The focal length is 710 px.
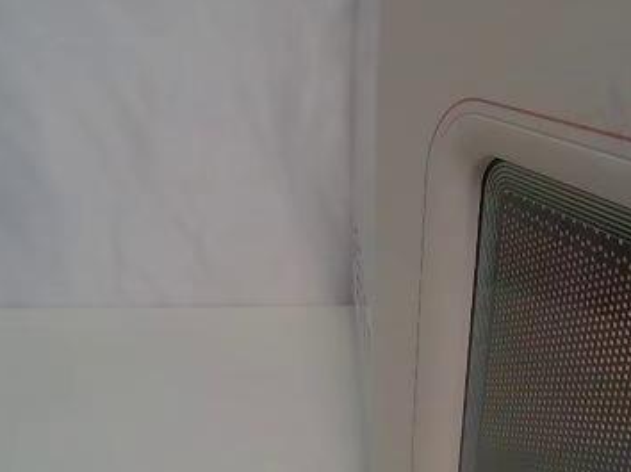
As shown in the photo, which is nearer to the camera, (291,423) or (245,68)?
(291,423)

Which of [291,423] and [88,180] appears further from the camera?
[88,180]

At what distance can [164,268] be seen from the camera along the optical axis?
1.833ft

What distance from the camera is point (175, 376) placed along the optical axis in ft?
1.51

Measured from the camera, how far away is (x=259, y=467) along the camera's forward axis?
1.199 ft

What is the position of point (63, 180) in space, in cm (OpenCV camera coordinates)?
(-18.0, -3.9, 53.6)

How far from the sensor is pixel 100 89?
1.691 feet

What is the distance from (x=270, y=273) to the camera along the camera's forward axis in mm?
562

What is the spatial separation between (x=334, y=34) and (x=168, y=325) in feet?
0.79

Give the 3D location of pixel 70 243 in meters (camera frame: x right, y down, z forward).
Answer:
(-0.181, 0.006, 0.551)

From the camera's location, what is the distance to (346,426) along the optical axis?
0.40 meters

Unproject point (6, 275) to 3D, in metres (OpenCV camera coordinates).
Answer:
(-0.230, 0.030, 0.558)

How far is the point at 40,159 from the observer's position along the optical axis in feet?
1.74

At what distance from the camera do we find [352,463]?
365mm

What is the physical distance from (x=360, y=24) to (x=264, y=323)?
0.23m

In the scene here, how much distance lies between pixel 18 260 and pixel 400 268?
40.3cm

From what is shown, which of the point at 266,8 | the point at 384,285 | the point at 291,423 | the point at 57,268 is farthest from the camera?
the point at 57,268

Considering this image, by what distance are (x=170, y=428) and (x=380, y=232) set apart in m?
0.22

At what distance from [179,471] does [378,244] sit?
0.19 m

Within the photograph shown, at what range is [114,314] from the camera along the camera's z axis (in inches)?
21.78

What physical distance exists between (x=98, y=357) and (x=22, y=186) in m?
0.14

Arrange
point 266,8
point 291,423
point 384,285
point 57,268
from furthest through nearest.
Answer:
point 57,268, point 266,8, point 291,423, point 384,285
